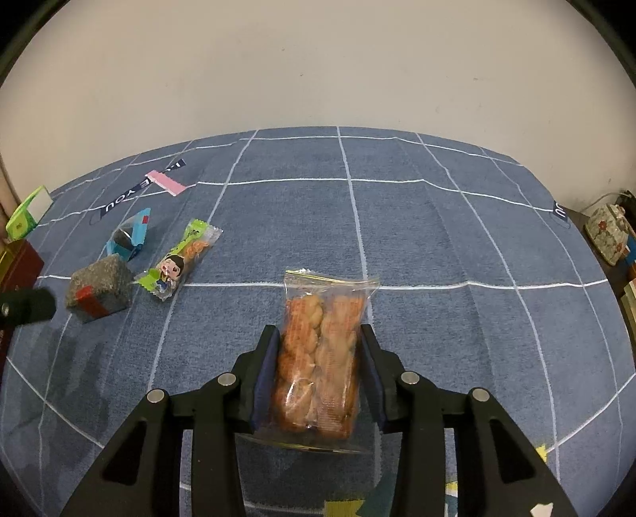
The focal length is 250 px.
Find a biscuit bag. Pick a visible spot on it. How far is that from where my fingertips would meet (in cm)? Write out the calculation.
Where the fingertips would meet: at (319, 337), depth: about 12.9 cm
Biscuit bag: at (317, 368), depth: about 9.7 cm
Forward = object depth - fingertip depth = 9.7 - 12.9 = -3.2 cm
Right of the fingertips: about -0.1 cm
Down from the fingertips: about 0.5 cm
Straight-line distance = sqrt(forward^2 + right^2 + down^2) = sqrt((-3.2)^2 + (-0.1)^2 + 0.5^2) = 3.2 cm
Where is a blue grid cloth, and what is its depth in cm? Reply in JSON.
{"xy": [495, 297], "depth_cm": 13.9}
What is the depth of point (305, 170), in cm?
24.0
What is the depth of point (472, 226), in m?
0.185
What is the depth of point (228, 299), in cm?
14.4
